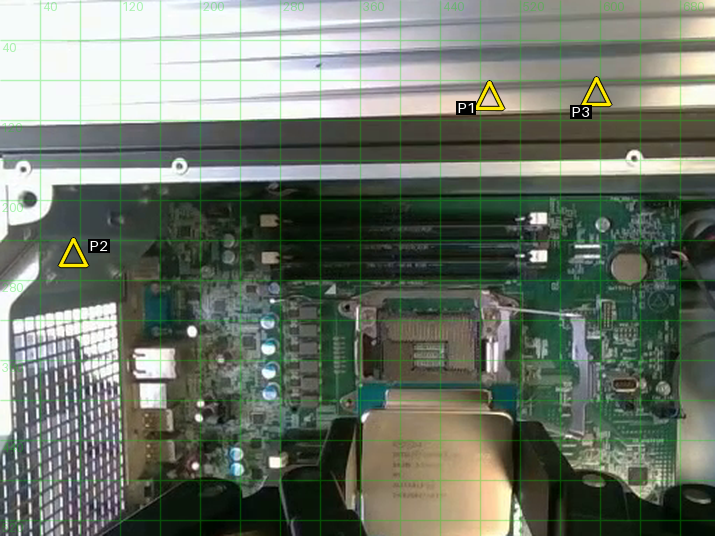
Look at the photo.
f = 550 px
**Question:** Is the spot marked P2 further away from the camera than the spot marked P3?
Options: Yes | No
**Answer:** Yes

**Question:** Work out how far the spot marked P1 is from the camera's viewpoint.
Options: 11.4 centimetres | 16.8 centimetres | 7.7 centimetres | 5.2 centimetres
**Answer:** 16.8 centimetres

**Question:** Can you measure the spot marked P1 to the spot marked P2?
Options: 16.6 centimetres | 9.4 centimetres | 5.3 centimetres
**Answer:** 16.6 centimetres

